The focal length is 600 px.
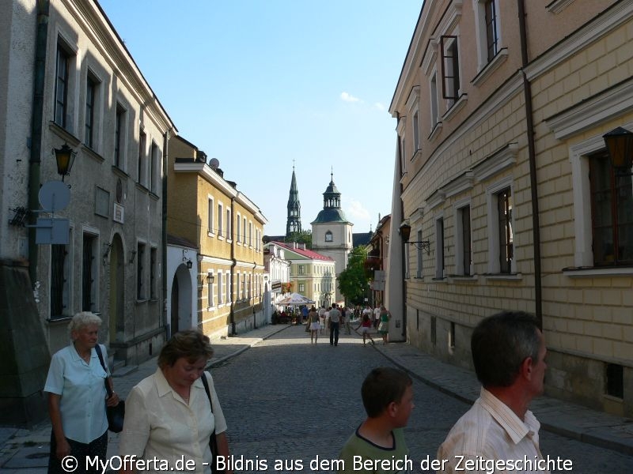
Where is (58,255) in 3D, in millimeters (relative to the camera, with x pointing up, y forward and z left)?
(-333, 10789, 4626)

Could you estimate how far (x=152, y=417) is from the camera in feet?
10.3

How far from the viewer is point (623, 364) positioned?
7.98 meters

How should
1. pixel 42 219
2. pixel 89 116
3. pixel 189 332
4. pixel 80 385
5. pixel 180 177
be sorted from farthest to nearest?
pixel 180 177 > pixel 89 116 > pixel 42 219 > pixel 80 385 > pixel 189 332

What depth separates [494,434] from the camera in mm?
2066

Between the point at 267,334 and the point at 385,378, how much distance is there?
30.2 m

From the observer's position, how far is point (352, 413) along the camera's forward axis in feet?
30.7

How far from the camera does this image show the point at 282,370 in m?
15.6

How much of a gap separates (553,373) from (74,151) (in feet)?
30.5

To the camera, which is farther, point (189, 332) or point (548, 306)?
point (548, 306)

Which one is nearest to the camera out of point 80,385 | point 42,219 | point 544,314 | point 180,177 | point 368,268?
point 80,385

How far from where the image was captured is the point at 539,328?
2254 millimetres

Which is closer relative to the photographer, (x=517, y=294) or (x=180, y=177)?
(x=517, y=294)

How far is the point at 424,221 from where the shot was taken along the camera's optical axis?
20.0 metres

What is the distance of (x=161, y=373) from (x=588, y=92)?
785 cm

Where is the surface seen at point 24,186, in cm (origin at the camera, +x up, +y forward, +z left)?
(77, 912, 441)

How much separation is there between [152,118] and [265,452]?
44.6 ft

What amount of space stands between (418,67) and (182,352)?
18928mm

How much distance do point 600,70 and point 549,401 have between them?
504cm

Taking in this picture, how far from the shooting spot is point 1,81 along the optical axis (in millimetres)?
8711

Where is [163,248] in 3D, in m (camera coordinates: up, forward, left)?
(-0.37, 19.59, 4.98)

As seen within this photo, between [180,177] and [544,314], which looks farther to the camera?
[180,177]

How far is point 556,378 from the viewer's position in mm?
9711
